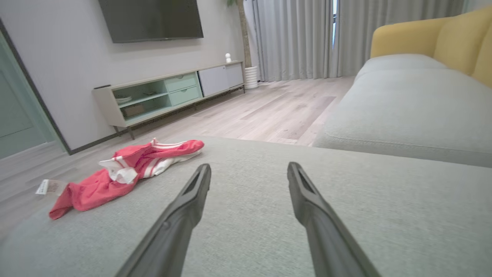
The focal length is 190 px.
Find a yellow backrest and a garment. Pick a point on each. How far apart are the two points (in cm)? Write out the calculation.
Yellow backrest: pixel (453, 54), depth: about 122.7 cm
Garment: pixel (139, 162), depth: about 38.1 cm
Gap across the image: about 180.1 cm
Depth gap = 122.7 - 38.1 = 84.6 cm
Total distance = sqrt(gap across the image^2 + depth gap^2) = sqrt(180.1^2 + 84.6^2) = 199.0 cm
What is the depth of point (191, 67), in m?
2.61
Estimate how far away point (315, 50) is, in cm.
316.2
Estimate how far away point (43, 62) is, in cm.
145.2
